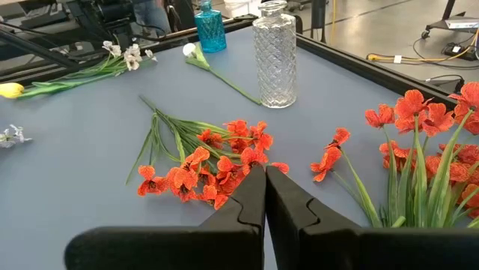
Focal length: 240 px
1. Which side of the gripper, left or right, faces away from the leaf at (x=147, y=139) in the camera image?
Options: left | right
right
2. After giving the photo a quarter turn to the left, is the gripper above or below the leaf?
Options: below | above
above
